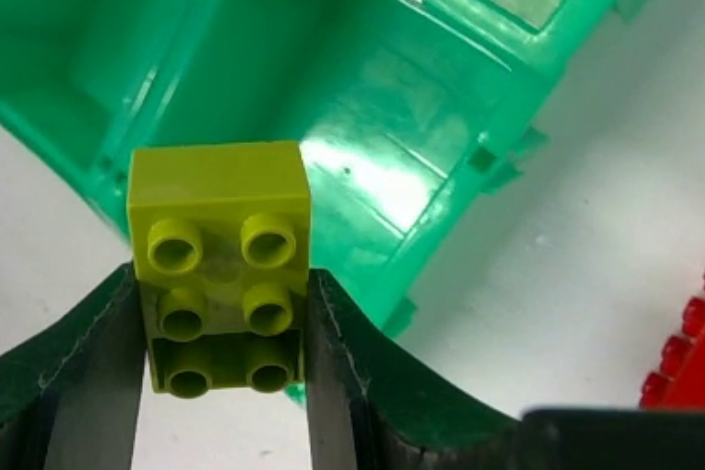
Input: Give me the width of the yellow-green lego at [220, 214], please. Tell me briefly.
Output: Looks like 3.1 cm.
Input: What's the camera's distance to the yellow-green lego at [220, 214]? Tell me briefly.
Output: Approximately 12.3 cm.
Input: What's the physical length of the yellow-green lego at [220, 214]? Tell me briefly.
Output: About 4.9 cm, I think.
